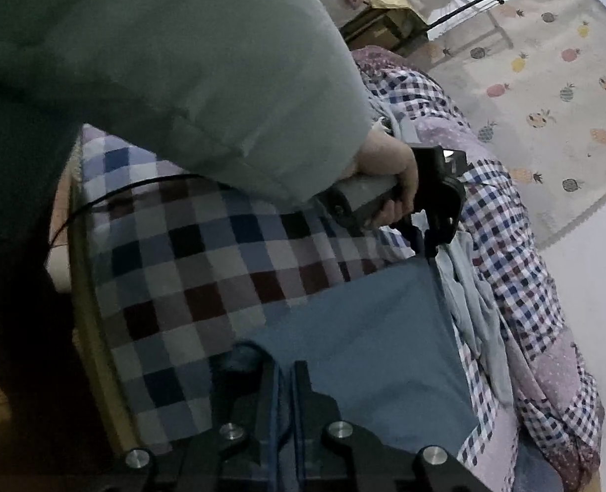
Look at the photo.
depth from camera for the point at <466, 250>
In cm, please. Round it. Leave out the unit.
65

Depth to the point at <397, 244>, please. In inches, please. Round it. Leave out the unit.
16

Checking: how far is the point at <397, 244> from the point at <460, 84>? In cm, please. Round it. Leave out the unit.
143

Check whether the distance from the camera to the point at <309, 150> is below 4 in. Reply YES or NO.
NO

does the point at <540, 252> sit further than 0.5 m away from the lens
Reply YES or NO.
YES

